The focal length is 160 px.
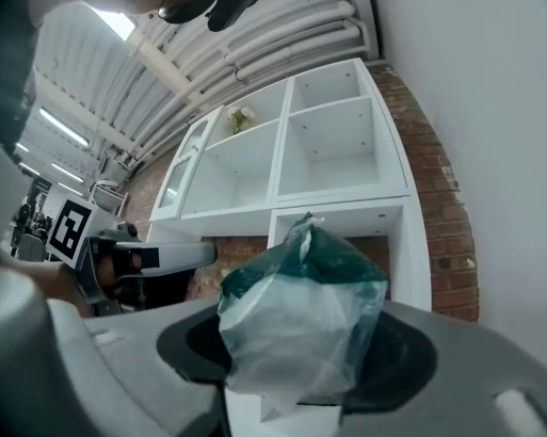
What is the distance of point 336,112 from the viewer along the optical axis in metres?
0.425

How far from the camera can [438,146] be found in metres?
0.464

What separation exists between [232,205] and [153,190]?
5.810 feet

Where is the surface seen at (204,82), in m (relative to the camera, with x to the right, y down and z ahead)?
(-0.697, -1.266, 1.204)

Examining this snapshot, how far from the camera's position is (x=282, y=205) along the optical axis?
0.365 metres

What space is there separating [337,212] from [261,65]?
1.434 meters

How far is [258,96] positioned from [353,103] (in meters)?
0.538

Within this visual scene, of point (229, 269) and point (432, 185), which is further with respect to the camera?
point (229, 269)

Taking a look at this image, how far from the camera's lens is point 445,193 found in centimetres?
41.5

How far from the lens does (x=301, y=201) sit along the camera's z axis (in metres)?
0.341

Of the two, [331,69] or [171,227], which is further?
[171,227]

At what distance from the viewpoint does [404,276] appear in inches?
9.42

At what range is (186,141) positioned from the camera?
2.856 ft

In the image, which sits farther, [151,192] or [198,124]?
[151,192]

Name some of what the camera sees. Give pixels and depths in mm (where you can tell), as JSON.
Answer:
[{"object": "small plant", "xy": [237, 118], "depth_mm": 746}, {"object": "white wall", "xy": [518, 130]}, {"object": "shelf", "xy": [317, 203], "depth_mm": 321}]

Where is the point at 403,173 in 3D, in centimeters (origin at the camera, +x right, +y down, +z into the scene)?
(25.3, -8.9, 24.8)

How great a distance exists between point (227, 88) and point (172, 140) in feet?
4.156

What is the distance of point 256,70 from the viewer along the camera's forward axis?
3.463 feet
